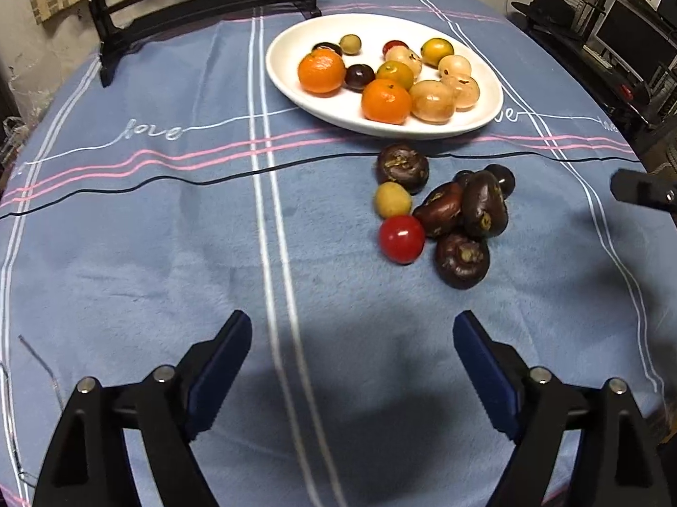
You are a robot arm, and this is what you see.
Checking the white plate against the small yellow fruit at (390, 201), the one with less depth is the small yellow fruit.
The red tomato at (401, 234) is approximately 3.0 centimeters in width.
